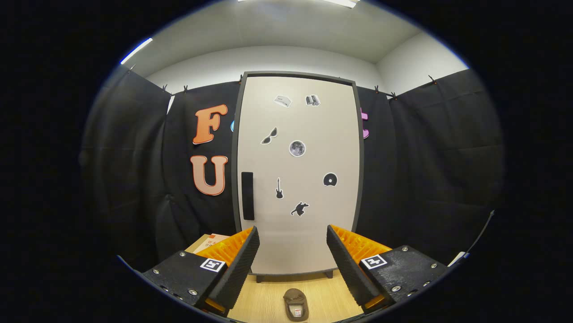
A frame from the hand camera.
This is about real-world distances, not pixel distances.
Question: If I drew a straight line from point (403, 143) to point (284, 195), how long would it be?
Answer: 99 cm.

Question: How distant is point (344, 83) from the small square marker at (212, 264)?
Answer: 53 cm.

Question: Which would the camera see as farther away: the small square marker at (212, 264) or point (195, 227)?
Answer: Point (195, 227).

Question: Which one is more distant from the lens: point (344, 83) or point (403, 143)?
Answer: Point (403, 143).

